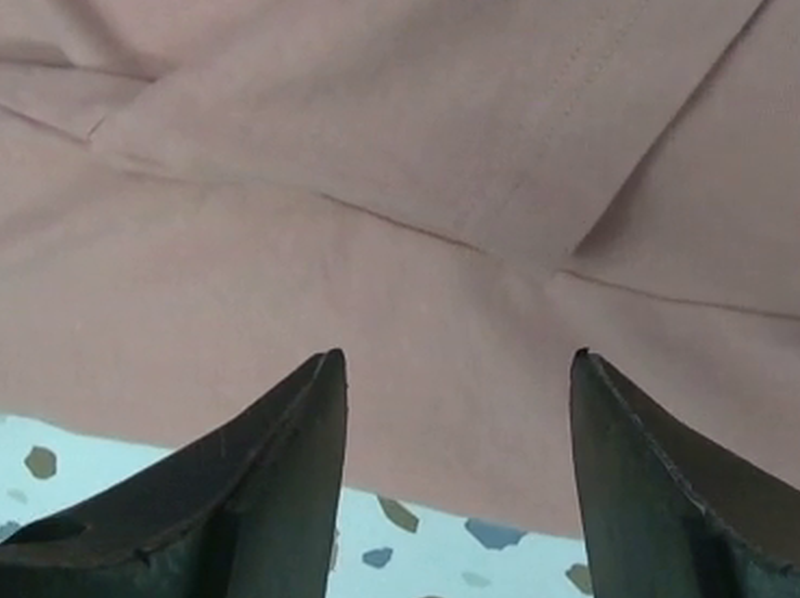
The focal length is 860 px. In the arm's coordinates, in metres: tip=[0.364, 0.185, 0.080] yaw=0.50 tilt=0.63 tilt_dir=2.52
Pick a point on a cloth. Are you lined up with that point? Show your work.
Cloth: pixel (189, 63)
Where the gripper would land if it went straight down: (541, 263)
Gap right in the picture ≈ -0.093 m
Gap up in the picture ≈ 0.046 m
Picture right, in the arm's axes = (cos(yaw), sin(yaw)) = (cos(0.50), sin(0.50)) = (0.878, 0.479)
Picture up, in the arm's axes = (-sin(yaw), cos(yaw)) = (-0.479, 0.878)
Move = gap right · picture right + gap up · picture up = -0.093 · (0.878, 0.479) + 0.046 · (-0.479, 0.878) = (-0.104, -0.004) m
New position = tip + move = (0.364, 0.185) + (-0.104, -0.004) = (0.260, 0.181) m
Length of the move = √((-0.104)² + (-0.004)²) = 0.104 m
Lined up (within 0.02 m)? 0.104 ≥ 0.02, so no
